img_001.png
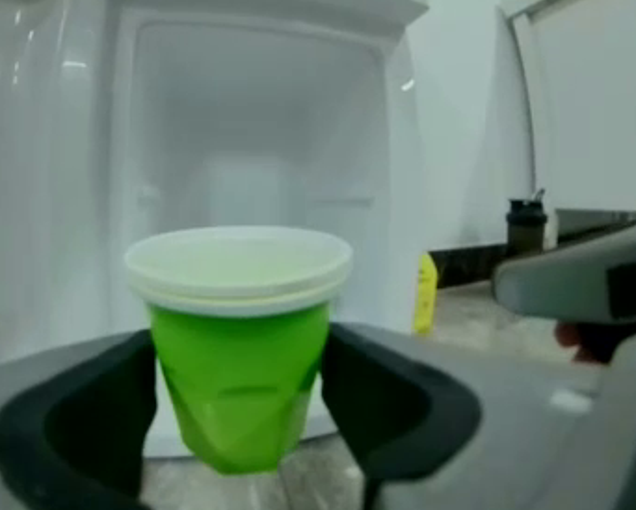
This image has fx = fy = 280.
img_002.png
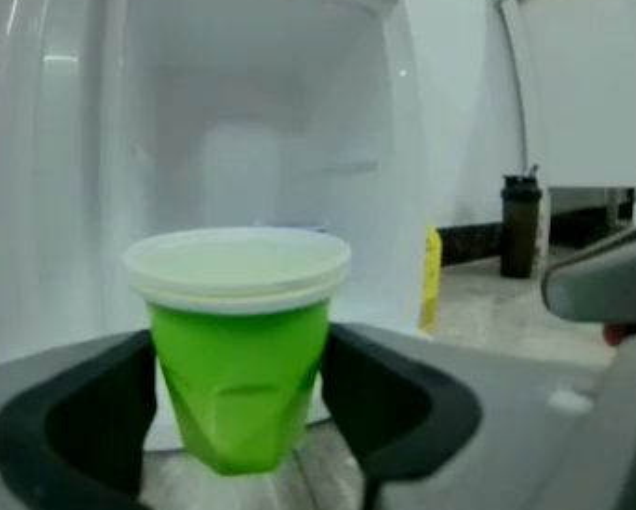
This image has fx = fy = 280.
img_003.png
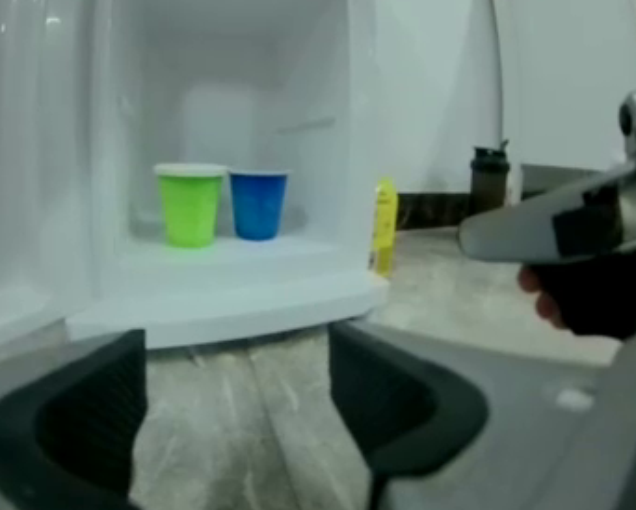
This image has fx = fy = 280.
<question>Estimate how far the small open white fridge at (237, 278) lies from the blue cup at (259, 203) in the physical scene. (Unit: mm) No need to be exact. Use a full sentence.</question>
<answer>The blue cup at (259, 203) and the small open white fridge at (237, 278) sit about 78 mm from each other.</answer>
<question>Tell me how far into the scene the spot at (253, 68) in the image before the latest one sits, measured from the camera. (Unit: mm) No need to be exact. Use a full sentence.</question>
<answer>From the lens, the spot at (253, 68) in the image before the latest one is about 284 mm away.</answer>
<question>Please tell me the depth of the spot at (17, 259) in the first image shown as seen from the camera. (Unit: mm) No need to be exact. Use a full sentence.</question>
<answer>Relative to the camera, the spot at (17, 259) in the first image shown sits at a depth of 104 mm.</answer>
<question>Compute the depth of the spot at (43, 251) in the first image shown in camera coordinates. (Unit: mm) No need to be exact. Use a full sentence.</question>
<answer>Along the camera's viewing axis, the spot at (43, 251) in the first image shown is 111 mm out.</answer>
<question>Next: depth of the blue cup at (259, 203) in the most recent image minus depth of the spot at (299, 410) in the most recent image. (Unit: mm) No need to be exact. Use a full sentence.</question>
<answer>The depth offset of the blue cup at (259, 203) in the most recent image relative to the spot at (299, 410) in the most recent image is 75 mm.</answer>
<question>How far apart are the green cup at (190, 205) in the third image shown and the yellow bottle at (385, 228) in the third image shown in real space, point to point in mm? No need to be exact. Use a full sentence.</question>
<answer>The Euclidean distance from the green cup at (190, 205) in the third image shown to the yellow bottle at (385, 228) in the third image shown measures 235 mm.</answer>
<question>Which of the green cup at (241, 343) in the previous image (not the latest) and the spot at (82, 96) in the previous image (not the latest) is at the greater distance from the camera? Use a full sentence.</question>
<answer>Between the green cup at (241, 343) in the previous image (not the latest) and the spot at (82, 96) in the previous image (not the latest), the greater distance from the camera belongs to the spot at (82, 96) in the previous image (not the latest).</answer>
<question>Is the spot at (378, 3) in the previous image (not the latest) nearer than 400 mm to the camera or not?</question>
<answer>yes</answer>
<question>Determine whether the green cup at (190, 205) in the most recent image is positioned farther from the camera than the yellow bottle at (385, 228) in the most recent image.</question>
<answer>no</answer>
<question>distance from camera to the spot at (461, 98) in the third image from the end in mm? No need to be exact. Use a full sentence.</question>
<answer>The range from the camera to the spot at (461, 98) in the third image from the end is 626 mm.</answer>
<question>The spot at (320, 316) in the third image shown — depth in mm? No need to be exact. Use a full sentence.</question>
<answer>The z-distance from the camera to the spot at (320, 316) in the third image shown is 254 mm.</answer>
